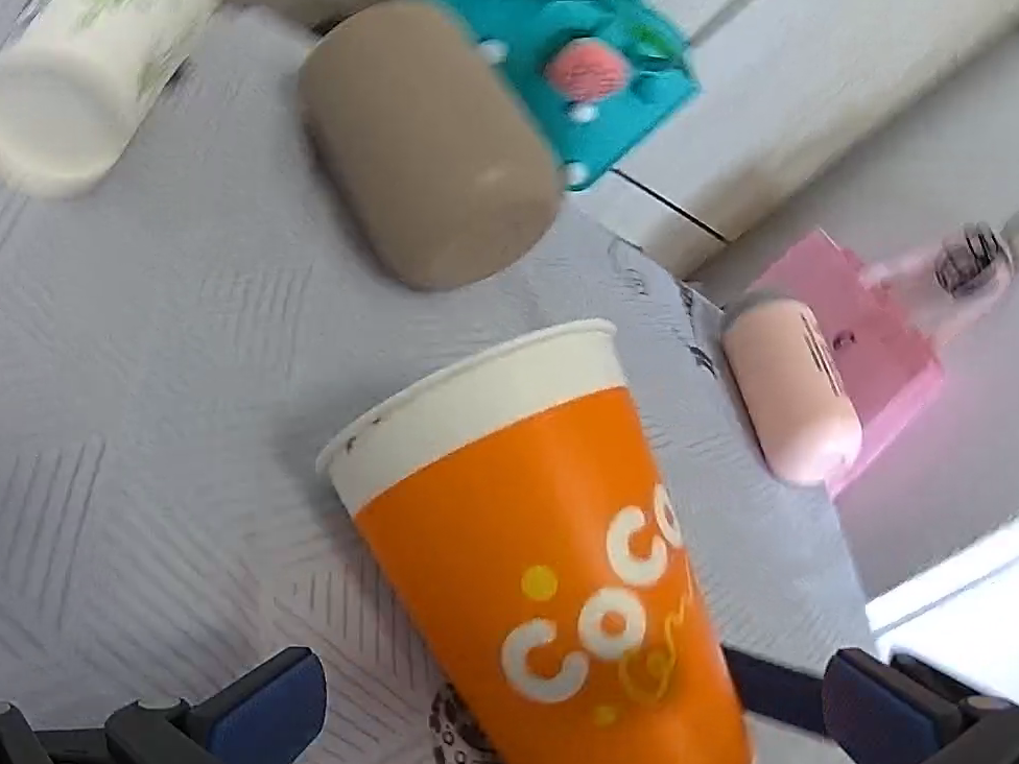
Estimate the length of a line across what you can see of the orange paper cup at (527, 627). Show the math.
Actual span ~ 6.6 cm
Edge pixels: (437, 658), (693, 572)
Apparent span = sqrt((693 - 437)**2 + (658 - 572)**2) = 270 px
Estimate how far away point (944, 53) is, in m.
0.964
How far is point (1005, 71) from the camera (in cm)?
93.6
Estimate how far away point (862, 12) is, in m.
0.888
